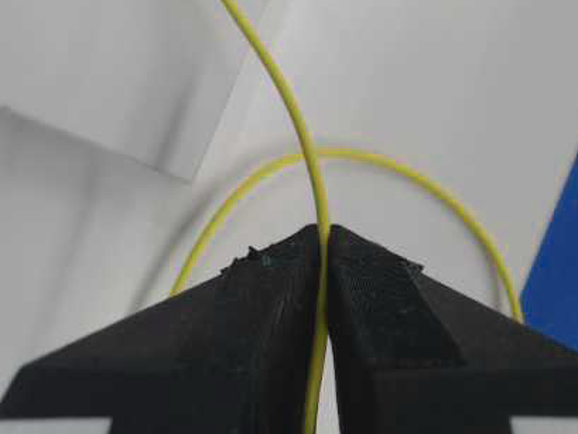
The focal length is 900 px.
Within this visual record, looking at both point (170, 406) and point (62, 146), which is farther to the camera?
point (62, 146)

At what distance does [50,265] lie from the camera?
0.21 meters

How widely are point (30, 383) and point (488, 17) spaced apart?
17.5 centimetres

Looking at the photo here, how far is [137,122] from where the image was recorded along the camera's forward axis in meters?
0.20

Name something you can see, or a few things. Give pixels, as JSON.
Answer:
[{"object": "solder", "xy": [279, 95]}]

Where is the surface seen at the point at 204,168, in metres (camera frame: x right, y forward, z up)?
(-0.020, 0.216, 0.012)

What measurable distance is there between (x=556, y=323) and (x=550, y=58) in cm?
7.3

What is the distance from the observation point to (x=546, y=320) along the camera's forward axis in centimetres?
24.6

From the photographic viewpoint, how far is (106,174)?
0.21 metres

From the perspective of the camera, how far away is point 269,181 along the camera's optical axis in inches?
8.64

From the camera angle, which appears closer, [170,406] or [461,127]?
[170,406]

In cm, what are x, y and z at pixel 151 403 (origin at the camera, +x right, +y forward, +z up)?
(-1.1, 7.3, -1.5)

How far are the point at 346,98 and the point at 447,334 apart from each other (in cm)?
13.5

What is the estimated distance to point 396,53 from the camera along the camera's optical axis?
0.22m

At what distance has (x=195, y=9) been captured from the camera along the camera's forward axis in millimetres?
196

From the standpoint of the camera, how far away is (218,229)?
0.718 feet

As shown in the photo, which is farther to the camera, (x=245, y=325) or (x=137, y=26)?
(x=137, y=26)
